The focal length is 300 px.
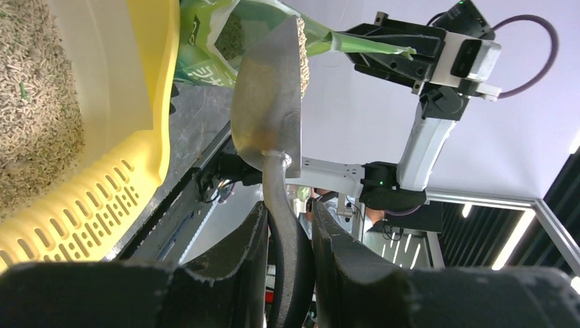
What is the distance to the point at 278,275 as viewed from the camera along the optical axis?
112mm

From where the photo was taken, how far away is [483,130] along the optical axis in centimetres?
83.9

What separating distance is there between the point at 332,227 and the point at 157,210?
18.95 inches

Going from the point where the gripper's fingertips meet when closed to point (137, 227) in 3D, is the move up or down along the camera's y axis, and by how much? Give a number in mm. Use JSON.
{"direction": "down", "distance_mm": 78}

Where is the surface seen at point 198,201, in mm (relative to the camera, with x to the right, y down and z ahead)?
(-205, 79, 626)

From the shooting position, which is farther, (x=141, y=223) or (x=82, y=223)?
(x=141, y=223)

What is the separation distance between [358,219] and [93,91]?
72.6 cm

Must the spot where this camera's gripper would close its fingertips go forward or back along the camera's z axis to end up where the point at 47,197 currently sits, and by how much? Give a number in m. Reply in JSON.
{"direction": "forward", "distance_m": 0.084}

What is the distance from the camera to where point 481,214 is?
366.2 centimetres

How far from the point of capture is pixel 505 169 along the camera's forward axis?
89.0 centimetres

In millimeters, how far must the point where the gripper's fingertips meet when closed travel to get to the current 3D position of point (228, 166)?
561

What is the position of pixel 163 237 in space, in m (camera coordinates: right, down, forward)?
(-0.229, 0.128, 0.515)

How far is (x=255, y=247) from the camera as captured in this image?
0.087 m

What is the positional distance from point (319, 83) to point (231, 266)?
2.764 feet

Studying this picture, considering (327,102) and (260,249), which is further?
(327,102)

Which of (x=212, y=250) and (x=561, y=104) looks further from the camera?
(x=561, y=104)

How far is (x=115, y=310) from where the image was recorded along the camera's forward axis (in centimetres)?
3.0

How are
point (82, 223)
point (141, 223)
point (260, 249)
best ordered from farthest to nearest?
point (141, 223) > point (82, 223) > point (260, 249)

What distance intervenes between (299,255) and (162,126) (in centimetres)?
25.4

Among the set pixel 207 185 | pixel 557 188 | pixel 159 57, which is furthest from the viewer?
pixel 557 188

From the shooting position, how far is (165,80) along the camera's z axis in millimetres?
287

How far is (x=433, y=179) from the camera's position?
0.955m

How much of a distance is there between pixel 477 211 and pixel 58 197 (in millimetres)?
4366

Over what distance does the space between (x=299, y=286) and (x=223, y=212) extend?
69.2 cm

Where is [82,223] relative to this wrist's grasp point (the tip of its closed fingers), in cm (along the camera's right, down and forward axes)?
(-17.6, 3.1, 9.6)

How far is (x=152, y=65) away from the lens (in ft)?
0.976

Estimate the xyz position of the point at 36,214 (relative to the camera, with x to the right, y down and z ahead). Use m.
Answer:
(-0.193, 0.038, 0.218)
